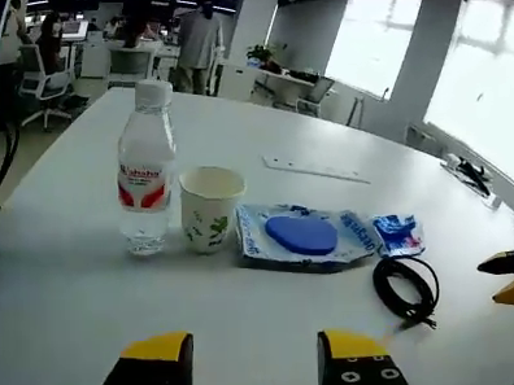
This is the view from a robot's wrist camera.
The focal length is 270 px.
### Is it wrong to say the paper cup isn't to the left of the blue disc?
yes

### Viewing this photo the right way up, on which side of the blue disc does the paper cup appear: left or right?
left

